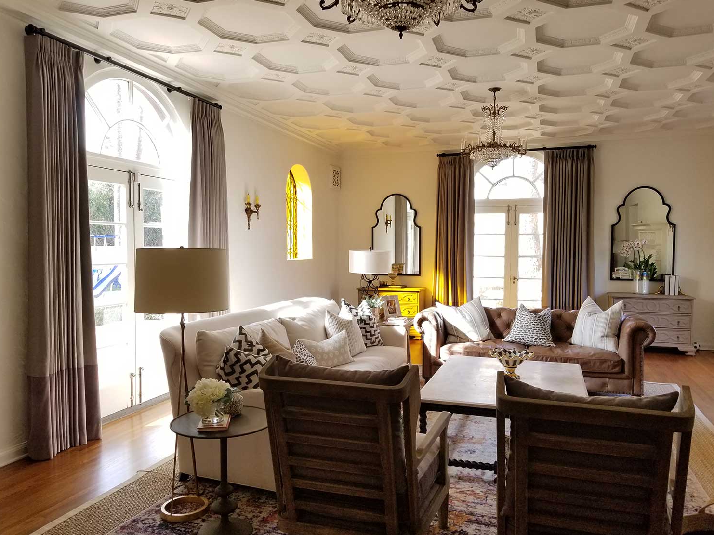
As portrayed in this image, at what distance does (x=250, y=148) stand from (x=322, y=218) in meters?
2.15

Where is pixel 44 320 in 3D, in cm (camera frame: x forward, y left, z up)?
(343, 202, -35)

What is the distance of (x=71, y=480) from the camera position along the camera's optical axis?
3.14 meters

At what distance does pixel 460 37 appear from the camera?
392 cm

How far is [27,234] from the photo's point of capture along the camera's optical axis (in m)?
3.48

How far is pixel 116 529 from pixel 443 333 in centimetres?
360

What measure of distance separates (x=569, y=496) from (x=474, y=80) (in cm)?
407

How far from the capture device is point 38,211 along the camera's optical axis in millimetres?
3411

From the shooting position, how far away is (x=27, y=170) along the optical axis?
347 cm

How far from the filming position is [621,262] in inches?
288

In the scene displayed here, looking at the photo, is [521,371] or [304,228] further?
[304,228]

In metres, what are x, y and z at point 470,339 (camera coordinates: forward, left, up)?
(5.44, -1.17, -0.73)

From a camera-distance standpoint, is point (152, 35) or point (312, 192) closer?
point (152, 35)

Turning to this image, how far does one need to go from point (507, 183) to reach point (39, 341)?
6.34 meters

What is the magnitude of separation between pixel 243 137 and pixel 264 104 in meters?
0.42

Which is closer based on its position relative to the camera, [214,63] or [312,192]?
[214,63]

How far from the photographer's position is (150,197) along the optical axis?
4732 millimetres

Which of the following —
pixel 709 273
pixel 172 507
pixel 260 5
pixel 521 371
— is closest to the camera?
pixel 172 507

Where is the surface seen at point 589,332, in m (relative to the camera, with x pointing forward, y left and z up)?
(5.10, -2.23, -0.62)

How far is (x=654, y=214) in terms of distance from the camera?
720cm

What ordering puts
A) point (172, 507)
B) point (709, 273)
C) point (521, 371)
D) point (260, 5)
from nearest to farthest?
point (172, 507)
point (260, 5)
point (521, 371)
point (709, 273)

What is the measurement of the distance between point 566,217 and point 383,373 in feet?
20.1

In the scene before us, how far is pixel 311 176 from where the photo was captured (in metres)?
7.53
